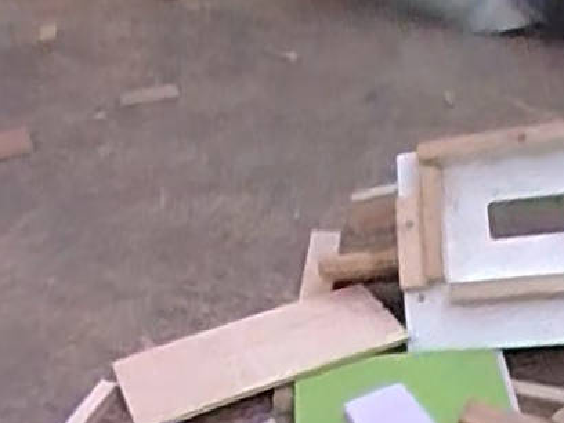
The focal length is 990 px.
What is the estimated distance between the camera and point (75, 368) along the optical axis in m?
0.923

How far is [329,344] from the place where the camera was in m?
0.890

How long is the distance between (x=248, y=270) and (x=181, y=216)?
0.408 ft

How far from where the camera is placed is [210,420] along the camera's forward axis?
2.787ft

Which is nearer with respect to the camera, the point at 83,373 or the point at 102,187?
the point at 83,373

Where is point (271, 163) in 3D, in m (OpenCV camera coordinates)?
(-0.013, -0.062, 1.276)

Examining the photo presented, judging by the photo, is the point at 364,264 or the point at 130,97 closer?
the point at 364,264

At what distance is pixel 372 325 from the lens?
90.2 cm

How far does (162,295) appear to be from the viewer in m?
1.004

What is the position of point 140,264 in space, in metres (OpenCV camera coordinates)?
(-0.155, 0.058, 1.089)

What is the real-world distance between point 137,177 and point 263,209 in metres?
0.218

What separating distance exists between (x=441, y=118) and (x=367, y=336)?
1.545 feet

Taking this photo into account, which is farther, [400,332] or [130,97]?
[130,97]

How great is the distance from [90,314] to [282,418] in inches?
10.10

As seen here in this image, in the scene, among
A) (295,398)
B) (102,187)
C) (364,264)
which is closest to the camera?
(295,398)

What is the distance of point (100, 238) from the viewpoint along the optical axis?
113.6 centimetres

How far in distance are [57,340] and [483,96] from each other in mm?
651

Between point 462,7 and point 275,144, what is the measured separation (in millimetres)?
399

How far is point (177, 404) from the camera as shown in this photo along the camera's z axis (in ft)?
2.839

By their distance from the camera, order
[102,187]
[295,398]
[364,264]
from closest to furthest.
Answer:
1. [295,398]
2. [364,264]
3. [102,187]

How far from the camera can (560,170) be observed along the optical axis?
864 millimetres

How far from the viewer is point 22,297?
1034 mm

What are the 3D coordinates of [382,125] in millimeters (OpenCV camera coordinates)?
(129, -111, 1257)
